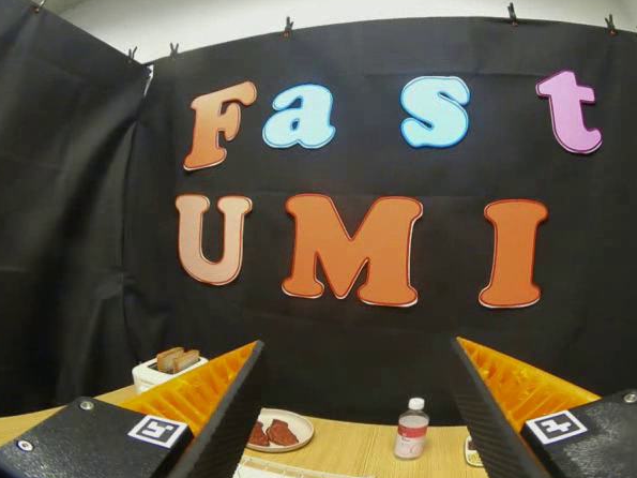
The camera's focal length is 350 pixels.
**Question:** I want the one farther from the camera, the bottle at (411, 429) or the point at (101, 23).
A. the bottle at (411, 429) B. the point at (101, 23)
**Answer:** B

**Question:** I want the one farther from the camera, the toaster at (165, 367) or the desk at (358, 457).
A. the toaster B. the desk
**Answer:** A

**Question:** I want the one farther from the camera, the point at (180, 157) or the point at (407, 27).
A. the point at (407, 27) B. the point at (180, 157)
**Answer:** B

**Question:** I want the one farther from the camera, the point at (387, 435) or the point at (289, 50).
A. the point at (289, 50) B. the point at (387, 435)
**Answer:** A

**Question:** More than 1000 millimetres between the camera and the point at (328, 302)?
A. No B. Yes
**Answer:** A

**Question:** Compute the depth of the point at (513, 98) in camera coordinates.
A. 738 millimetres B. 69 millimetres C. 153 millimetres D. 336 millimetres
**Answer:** A

